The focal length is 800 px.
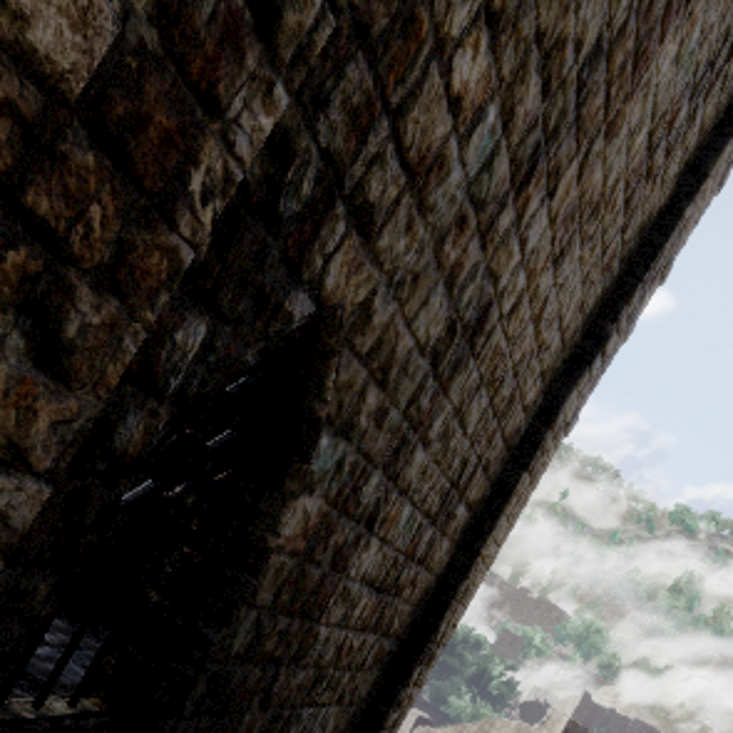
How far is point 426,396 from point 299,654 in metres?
2.62

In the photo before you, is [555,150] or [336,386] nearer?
[336,386]

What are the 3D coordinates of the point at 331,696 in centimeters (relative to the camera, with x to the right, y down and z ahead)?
(-39, 370, 835)

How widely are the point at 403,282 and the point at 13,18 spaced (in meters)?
3.70

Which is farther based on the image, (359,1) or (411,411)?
(411,411)

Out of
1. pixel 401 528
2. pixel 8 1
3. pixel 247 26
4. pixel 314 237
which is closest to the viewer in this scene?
pixel 8 1

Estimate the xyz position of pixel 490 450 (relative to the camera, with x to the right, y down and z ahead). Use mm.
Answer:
(1516, 1078, 9663)

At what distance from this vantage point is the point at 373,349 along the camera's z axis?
5.67 m

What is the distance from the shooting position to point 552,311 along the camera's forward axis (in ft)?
30.4

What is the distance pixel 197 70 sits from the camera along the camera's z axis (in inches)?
106

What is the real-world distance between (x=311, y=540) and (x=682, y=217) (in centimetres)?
779

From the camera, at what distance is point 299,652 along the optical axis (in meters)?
6.92

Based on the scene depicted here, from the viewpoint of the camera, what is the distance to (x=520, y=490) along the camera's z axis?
10.8m

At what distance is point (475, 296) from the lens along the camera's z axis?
22.9 ft

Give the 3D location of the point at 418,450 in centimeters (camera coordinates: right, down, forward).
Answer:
(49, 82, 739)

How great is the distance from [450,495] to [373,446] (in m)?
2.88

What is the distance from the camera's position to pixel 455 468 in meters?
8.70

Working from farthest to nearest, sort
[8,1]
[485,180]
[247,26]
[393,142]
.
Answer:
[485,180] → [393,142] → [247,26] → [8,1]

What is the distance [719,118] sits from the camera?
38.2 ft

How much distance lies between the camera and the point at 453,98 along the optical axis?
5068 mm

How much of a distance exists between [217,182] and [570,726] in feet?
118

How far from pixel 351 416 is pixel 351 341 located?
0.73 metres

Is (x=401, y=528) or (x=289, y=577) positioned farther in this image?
(x=401, y=528)
